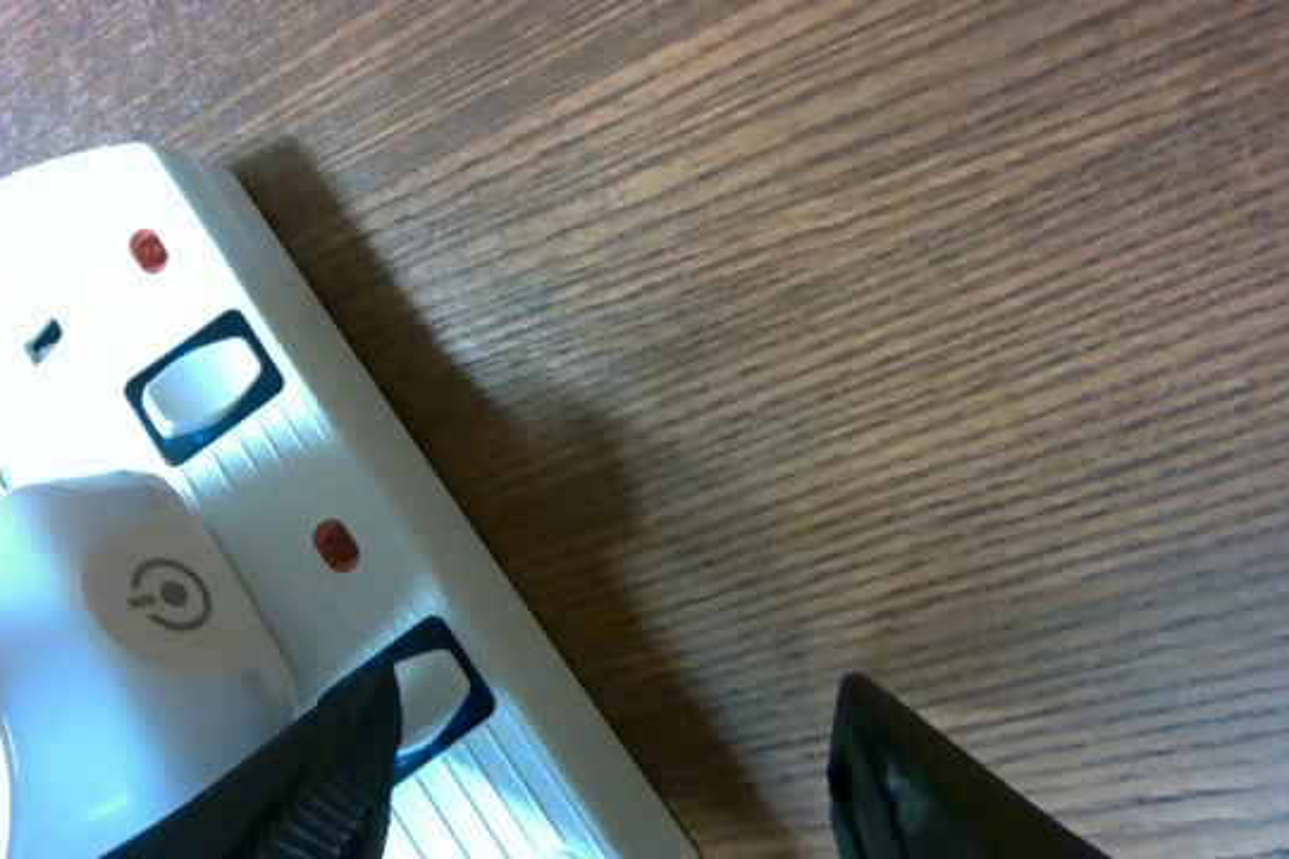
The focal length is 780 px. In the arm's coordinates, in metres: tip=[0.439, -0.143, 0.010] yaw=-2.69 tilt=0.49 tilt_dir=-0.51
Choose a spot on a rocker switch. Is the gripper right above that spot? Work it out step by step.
Rocker switch: at (440, 688)
Spot straight below the gripper: (655, 659)
Gap right in the image ≈ -0.025 m
Gap up in the image ≈ 0.000 m
Image right, in the arm's axes = (cos(yaw), sin(yaw)) = (cos(-2.69), sin(-2.69)) = (-0.900, -0.436)
Image up, in the arm's axes = (-sin(yaw), cos(yaw)) = (0.436, -0.900)
Move = gap right × image right + gap up × image up = -0.025 × (-0.900, -0.436) + 0.000 × (0.436, -0.900) = (0.023, 0.011) m
New position = tip + move = (0.439, -0.143) + (0.023, 0.011) = (0.462, -0.132) m
Length of the move = √(0.023² + 0.011²) = 0.025 m
Lined up (within 0.02 m)? 0.025 ≥ 0.02, so no
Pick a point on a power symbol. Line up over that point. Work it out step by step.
Power symbol: at (173, 595)
Spot straight below the gripper: (655, 659)
Gap right in the image ≈ -0.052 m
Gap up in the image ≈ 0.015 m
Image right, in the arm's axes = (cos(yaw), sin(yaw)) = (cos(-2.69), sin(-2.69)) = (-0.900, -0.436)
Image up, in the arm's axes = (-sin(yaw), cos(yaw)) = (0.436, -0.900)
Move = gap right × image right + gap up × image up = -0.052 × (-0.900, -0.436) + 0.015 × (0.436, -0.900) = (0.053, 0.009) m
New position = tip + move = (0.439, -0.143) + (0.053, 0.009) = (0.492, -0.134) m
Length of the move = √(0.053² + 0.009²) = 0.054 m
Lined up to begin with (within 0.02 m)? 0.054 ≥ 0.02, so no
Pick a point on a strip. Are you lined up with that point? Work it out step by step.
Strip: at (218, 263)
Spot straight below the gripper: (655, 659)
Gap right in the image ≈ -0.062 m
Gap up in the image ≈ 0.059 m
Image right, in the arm's axes = (cos(yaw), sin(yaw)) = (cos(-2.69), sin(-2.69)) = (-0.900, -0.436)
Image up, in the arm's axes = (-sin(yaw), cos(yaw)) = (0.436, -0.900)
Move = gap right × image right + gap up × image up = -0.062 × (-0.900, -0.436) + 0.059 × (0.436, -0.900) = (0.082, -0.026) m
New position = tip + move = (0.439, -0.143) + (0.082, -0.026) = (0.521, -0.169) m
Length of the move = √(0.082² + (-0.026)²) = 0.086 m
Lined up (within 0.02 m)? 0.086 ≥ 0.02, so no
